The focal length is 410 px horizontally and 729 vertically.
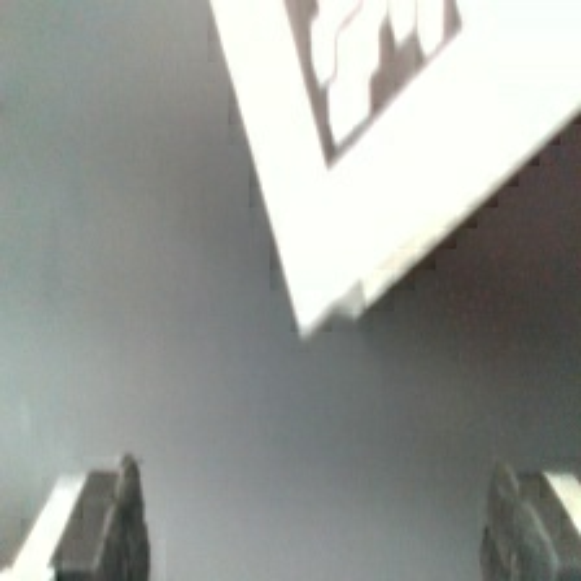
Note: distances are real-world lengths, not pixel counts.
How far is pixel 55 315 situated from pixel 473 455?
15.2cm

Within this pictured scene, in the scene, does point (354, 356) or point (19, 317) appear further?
point (19, 317)

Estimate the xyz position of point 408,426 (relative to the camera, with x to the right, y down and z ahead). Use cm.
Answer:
(3.6, 2.5, 13.1)

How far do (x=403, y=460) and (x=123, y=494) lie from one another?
0.283 feet

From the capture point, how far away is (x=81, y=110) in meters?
0.158

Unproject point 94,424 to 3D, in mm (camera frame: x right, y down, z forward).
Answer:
(-74, 29, 153)

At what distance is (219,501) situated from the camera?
0.469ft

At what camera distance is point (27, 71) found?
16.4 centimetres

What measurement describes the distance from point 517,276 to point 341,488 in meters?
0.067

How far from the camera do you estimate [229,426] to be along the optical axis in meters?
0.143

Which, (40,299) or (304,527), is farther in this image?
(40,299)

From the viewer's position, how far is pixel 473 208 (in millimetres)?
131

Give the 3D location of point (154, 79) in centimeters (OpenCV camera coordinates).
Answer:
(-5.2, -4.3, 15.3)

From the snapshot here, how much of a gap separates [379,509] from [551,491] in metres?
0.064

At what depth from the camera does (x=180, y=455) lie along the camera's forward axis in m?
0.146

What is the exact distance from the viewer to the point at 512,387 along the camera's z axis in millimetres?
127

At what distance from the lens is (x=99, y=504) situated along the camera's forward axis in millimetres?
75

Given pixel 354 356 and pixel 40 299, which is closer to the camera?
pixel 354 356

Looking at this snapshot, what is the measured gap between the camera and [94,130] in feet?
0.515

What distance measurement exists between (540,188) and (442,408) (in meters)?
0.049
